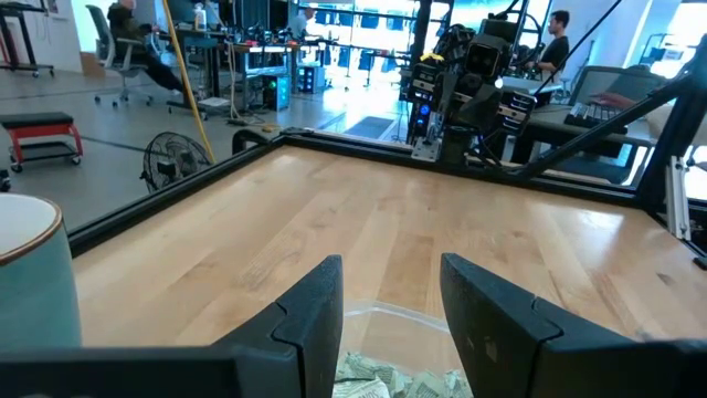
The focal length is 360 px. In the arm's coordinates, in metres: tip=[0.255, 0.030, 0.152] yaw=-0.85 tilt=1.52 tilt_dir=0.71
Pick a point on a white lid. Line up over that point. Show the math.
White lid: at (30, 216)
Spot straight below the gripper: below the image
Gap right in the image: about -0.197 m
Gap up in the image: about 0.094 m
Image right, in the arm's axes = (cos(yaw), sin(yaw)) = (cos(-0.85), sin(-0.85)) = (0.660, -0.751)
Image up, in the arm's axes = (-sin(yaw), cos(yaw)) = (0.751, 0.660)
Move = gap right * image right + gap up * image up = -0.197 * (0.660, -0.751) + 0.094 * (0.751, 0.660) = (-0.059, 0.210) m
Goal = tip + move = (0.255, 0.030) + (-0.059, 0.210) = (0.196, 0.240) m
Length of the move = sqrt((-0.059)^2 + 0.210^2) = 0.218 m
Lined up before moving (within 0.02 m)? 0.218 >= 0.02, so no
